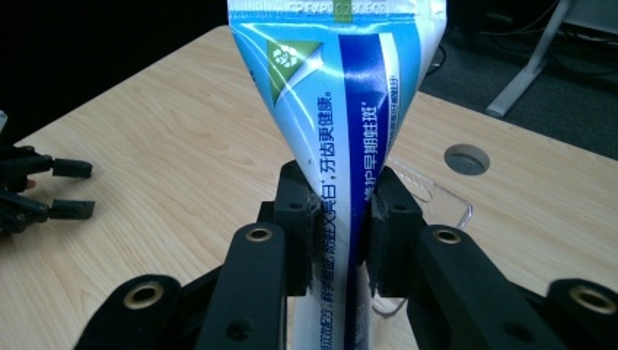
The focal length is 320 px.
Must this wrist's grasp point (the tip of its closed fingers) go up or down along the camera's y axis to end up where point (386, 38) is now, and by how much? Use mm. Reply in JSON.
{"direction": "up", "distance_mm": 39}

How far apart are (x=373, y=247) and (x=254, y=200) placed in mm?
291

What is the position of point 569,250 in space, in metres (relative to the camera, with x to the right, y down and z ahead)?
(0.237, 0.069, 0.286)

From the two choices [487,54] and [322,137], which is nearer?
[322,137]

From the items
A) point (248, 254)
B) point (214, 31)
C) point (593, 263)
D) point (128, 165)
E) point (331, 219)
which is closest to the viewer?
point (248, 254)

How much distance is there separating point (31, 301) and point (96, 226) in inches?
3.51

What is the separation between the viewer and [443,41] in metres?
1.582

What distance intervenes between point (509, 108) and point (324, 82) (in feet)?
4.551

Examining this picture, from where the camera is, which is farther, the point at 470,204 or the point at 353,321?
the point at 470,204

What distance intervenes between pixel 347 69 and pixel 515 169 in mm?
348

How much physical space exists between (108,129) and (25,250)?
0.198 meters

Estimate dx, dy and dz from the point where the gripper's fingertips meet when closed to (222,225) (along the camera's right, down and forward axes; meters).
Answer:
(-0.103, 0.049, 0.235)

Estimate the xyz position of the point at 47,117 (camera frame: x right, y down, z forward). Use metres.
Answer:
(-0.605, -0.133, 0.728)

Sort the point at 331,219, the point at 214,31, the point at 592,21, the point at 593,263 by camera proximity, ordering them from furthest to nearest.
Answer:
1. the point at 592,21
2. the point at 214,31
3. the point at 593,263
4. the point at 331,219

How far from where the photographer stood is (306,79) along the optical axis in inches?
3.04

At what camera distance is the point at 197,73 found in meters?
0.545

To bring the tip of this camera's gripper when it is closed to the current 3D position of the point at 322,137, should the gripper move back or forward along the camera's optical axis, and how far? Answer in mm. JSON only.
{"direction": "back", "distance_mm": 31}

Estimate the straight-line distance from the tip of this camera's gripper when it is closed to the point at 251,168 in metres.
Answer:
0.292

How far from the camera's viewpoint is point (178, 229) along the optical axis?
0.351m

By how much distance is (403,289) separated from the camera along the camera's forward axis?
7.9 cm

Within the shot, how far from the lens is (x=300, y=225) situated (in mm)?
76

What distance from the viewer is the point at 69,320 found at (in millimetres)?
300

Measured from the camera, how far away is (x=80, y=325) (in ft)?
0.969

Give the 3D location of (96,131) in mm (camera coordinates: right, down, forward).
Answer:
(-321, -65, 478)

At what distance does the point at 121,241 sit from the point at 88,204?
0.060m

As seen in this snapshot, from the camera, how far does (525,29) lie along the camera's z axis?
4.809 feet

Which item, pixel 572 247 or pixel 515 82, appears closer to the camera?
pixel 572 247
